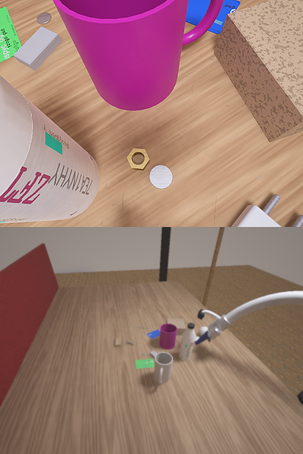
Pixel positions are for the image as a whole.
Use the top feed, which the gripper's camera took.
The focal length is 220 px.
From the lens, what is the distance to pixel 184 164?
7.32 inches

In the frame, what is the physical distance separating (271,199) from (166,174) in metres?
0.075

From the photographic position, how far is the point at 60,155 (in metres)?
0.107

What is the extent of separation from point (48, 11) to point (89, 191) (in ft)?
0.744

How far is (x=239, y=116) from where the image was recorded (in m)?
0.202

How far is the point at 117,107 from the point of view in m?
0.208

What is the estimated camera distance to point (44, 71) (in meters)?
0.229

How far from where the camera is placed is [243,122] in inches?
7.87

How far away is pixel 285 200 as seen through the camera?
174 millimetres

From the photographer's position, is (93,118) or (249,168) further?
(93,118)

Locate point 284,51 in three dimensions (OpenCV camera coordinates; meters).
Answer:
(0.094, -0.044, 0.168)

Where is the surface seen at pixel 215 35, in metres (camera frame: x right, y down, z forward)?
(0.066, -0.081, 0.240)

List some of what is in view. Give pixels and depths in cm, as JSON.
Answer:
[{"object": "box", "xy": [281, 62], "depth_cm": 16.4}, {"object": "card", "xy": [201, 8], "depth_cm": 25.6}, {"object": "block", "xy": [37, 48], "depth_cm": 22.5}, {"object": "nut", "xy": [135, 153], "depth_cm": 18.4}, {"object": "mug", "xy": [132, 45], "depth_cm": 12.8}, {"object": "coin", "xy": [161, 177], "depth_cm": 18.0}]

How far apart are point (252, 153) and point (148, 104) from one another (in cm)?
9.4

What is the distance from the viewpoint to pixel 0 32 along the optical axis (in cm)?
25.3

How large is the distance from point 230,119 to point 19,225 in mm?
194
